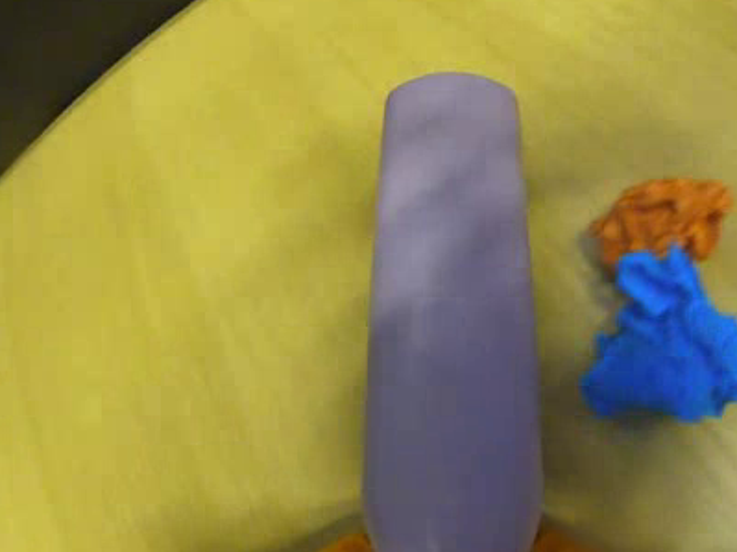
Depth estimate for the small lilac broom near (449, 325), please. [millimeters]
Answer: 116
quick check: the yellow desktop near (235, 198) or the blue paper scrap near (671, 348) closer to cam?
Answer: blue paper scrap
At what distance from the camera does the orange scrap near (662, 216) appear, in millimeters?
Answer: 141
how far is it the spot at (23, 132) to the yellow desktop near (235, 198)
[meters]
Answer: 0.214
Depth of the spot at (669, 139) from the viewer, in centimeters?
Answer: 16.6
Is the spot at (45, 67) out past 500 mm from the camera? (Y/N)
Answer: N
